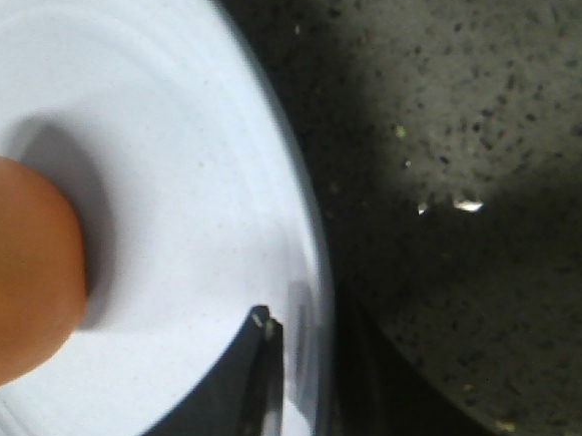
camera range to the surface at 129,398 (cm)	17
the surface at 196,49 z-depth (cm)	12
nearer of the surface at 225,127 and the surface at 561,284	surface at 561,284
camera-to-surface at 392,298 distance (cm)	12
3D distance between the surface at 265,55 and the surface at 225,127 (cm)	2
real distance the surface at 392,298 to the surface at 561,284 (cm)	4
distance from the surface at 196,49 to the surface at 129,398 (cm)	12
